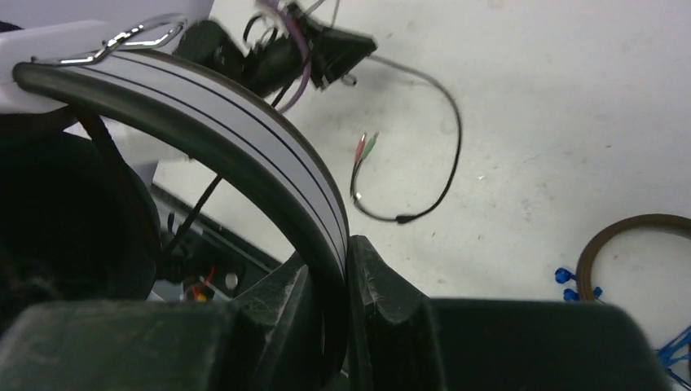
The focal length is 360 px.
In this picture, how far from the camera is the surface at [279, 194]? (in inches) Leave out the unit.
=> 3.5
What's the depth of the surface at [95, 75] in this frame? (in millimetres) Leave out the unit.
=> 81
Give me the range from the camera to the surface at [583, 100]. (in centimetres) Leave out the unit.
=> 43.6
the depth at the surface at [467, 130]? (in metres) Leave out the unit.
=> 0.498
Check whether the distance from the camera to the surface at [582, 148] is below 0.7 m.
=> Yes.
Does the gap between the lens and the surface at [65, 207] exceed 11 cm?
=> Yes.
